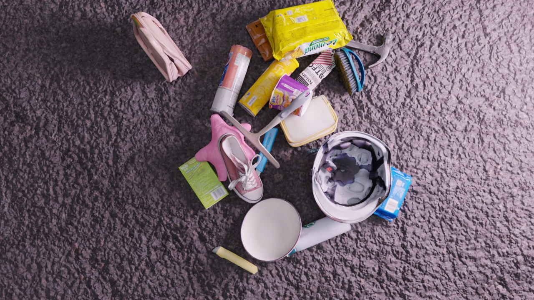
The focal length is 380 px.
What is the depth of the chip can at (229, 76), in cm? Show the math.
Edges: (241, 45), (219, 113)
Physical size parallel to the image plane ≈ 21.9 cm
Size in pixels = √((241 − 219)² + (113 − 45)²) = 71 px
Distance = focal length × physical size ÷ size in pixels = 380 × 21.9 ÷ 71 = 117.2 cm
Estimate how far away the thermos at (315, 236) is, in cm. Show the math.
Edges: (286, 256), (351, 228)
Physical size parallel to the image plane ≈ 21.1 cm
Size in pixels = √((351 − 286)² + (256 − 228)²) = 71 px
Distance = focal length × physical size ÷ size in pixels = 380 × 21.1 ÷ 71 = 112.9 cm
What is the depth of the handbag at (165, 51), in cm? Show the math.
Edges: (134, 13), (181, 76)
Physical size parallel to the image plane ≈ 22.7 cm
Size in pixels = √((181 − 134)² + (76 − 13)²) = 79 px
Distance = focal length × physical size ÷ size in pixels = 380 × 22.7 ÷ 79 = 109.2 cm
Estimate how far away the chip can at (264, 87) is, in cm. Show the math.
Edges: (293, 58), (246, 111)
Physical size parallel to the image plane ≈ 21.7 cm
Size in pixels = √((293 − 246)² + (111 − 58)²) = 71 px
Distance = focal length × physical size ÷ size in pixels = 380 × 21.7 ÷ 71 = 116.1 cm
